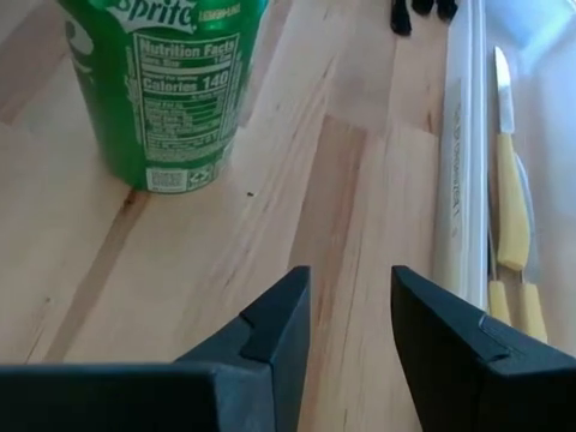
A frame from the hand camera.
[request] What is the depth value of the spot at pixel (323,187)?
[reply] 23.1 centimeters
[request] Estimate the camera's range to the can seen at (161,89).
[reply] 12.7 centimeters
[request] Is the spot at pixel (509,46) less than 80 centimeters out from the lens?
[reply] yep
